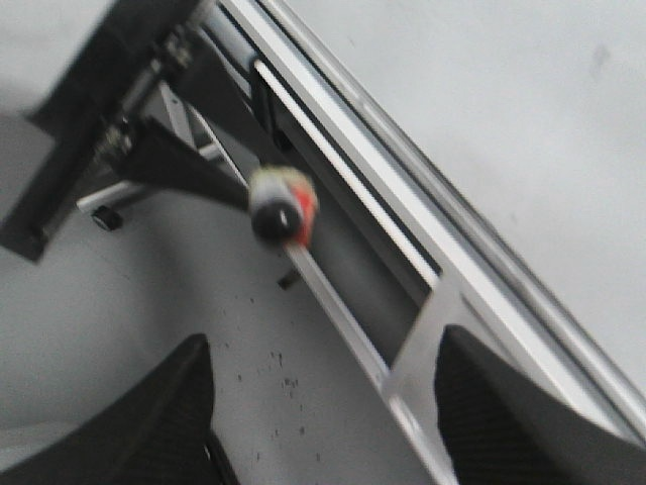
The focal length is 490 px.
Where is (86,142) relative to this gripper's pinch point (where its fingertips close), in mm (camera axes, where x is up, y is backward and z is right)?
(64, -62, -87)

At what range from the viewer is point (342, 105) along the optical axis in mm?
386

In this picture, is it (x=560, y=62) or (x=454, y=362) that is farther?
(x=560, y=62)

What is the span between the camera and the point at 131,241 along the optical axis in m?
1.242

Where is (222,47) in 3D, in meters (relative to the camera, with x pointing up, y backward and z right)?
(0.212, -0.572, -0.120)

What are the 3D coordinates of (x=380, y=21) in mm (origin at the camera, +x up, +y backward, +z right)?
(124, -292, 31)

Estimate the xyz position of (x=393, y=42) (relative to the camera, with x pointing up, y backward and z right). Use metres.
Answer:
(0.110, -0.290, 0.039)

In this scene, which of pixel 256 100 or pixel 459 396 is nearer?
pixel 459 396

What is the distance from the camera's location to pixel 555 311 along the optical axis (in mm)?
270

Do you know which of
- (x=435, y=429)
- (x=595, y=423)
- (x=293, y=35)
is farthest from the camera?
(x=435, y=429)

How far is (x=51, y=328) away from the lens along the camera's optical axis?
110.8 centimetres

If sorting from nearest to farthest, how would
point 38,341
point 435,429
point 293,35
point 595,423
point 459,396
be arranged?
point 595,423
point 459,396
point 293,35
point 435,429
point 38,341

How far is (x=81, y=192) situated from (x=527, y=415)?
0.178 metres

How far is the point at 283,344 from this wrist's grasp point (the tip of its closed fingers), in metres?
1.033

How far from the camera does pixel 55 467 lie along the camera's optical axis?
65mm

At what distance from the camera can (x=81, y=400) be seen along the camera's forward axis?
101.6cm

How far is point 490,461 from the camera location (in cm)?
8.4

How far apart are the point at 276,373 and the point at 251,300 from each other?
0.610 feet

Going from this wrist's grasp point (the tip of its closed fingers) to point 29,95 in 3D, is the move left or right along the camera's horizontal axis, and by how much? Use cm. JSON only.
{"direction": "left", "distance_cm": 7.3}

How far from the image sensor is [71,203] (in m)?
0.194

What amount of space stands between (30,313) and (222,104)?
1150 mm

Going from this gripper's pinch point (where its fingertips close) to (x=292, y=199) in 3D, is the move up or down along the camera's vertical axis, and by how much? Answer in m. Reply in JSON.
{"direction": "up", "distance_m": 0.043}

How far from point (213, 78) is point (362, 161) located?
21.1 cm

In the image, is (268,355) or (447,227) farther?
(268,355)

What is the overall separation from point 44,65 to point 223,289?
1101 mm

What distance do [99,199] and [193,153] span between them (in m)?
1.160

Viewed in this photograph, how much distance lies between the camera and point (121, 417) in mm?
77
